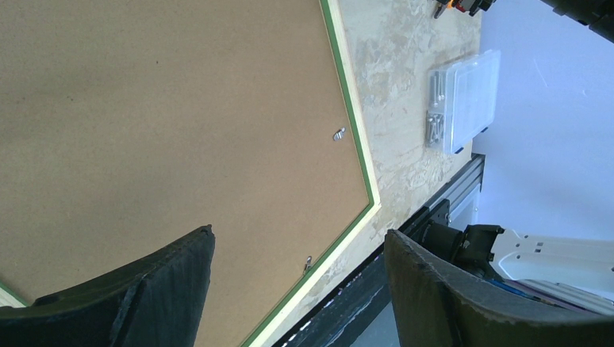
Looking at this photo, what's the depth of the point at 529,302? 73 mm
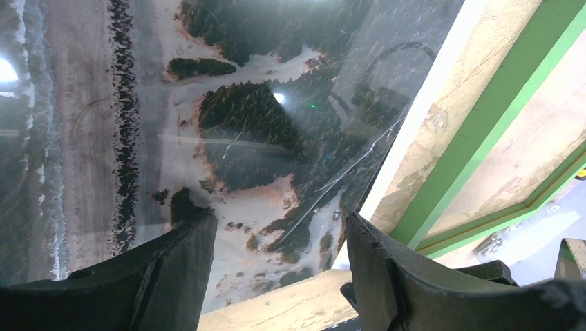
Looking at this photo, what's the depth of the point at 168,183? 123 mm
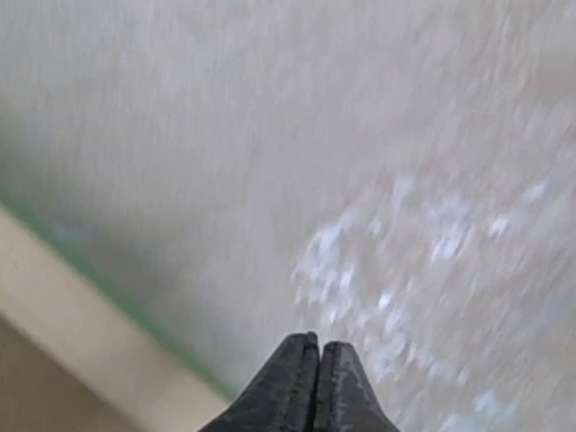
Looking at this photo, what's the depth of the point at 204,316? 194 mm
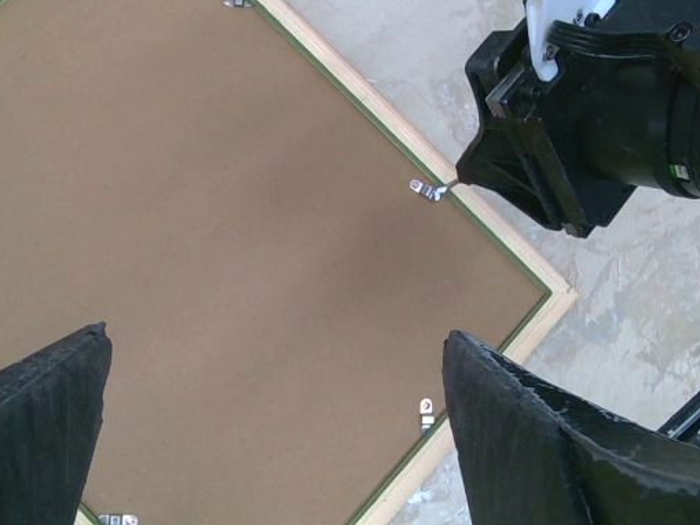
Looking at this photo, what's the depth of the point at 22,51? 377 mm
